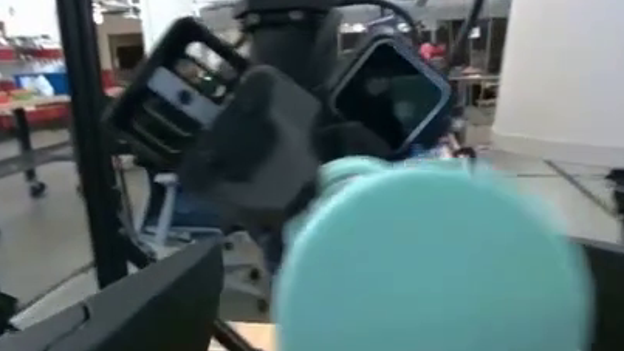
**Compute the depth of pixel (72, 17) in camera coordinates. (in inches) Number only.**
25.6

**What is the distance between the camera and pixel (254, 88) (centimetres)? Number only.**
19.3

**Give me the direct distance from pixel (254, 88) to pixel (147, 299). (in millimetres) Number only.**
126

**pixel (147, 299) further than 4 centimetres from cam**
Yes

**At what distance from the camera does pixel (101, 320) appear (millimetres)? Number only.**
71

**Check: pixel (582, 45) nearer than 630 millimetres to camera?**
Yes

